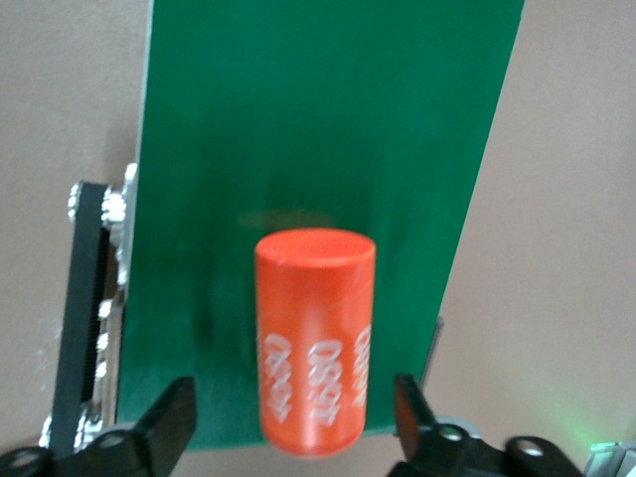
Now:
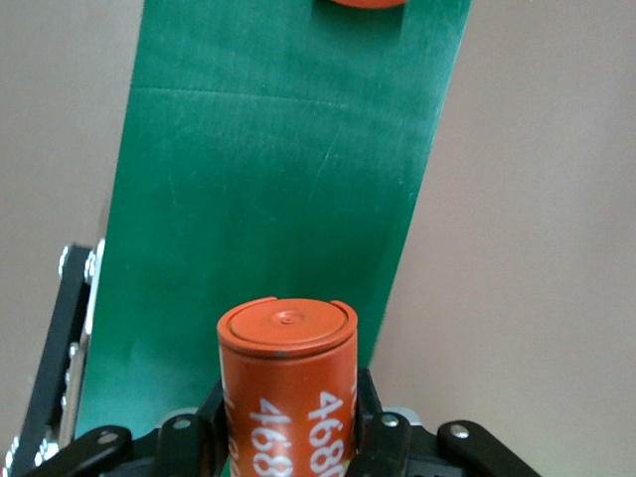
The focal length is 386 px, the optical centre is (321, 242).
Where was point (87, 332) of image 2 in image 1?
[121, 281]
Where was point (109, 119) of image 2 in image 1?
[107, 19]
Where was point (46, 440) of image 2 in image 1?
[82, 421]
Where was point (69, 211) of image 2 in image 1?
[66, 143]
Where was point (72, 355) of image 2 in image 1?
[103, 316]
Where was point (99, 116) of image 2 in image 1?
[94, 14]
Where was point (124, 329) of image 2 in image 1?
[171, 277]
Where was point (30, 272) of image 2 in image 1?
[24, 225]
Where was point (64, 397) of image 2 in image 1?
[98, 368]
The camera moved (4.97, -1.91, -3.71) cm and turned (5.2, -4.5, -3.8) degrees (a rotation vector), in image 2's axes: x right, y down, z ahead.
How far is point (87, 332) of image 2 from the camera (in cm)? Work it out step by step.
Match in image 1: (121, 281)
Lens distortion: small
Corrected for the turn = (121, 281) rotated by (-5.2, 4.5, 3.8) degrees = (153, 303)
Disparity in x = 153 - 87 = 66 px
Pixels from centre = 153 - 321 = -168 px
Depth = (focal length × move right - pixels from centre × move ahead) / disparity = (386 × 4.97 - (-168) × (-3.71)) / 66 = (1918.42 - 623.28) / 66 = 1295.14 / 66 = 19.6 cm
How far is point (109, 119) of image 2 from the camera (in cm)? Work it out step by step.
Match in image 1: (107, 19)
Lens distortion: small
Corrected for the turn = (107, 19) rotated by (-5.2, 4.5, 3.8) degrees = (166, 59)
Disparity in y = 59 - 119 = -60 px
Pixels from centre = 59 - 242 = -183 px
Depth = (focal length × move down - pixels from centre × move ahead) / disparity = (386 × (-1.91) - (-183) × (-3.71)) / (-60) = (-737.26 - 678.93) / (-60) = -1416.19 / (-60) = 23.6 cm
